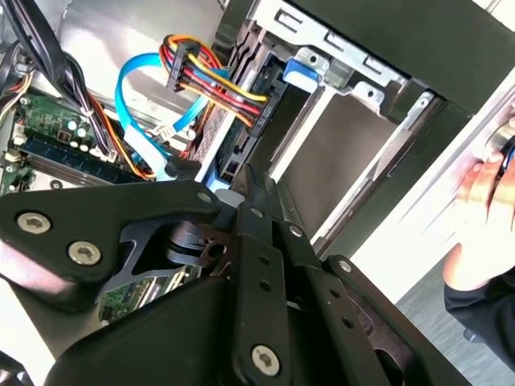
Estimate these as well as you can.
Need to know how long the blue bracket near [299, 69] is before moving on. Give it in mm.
18 mm
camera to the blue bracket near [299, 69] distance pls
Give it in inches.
6.6 in
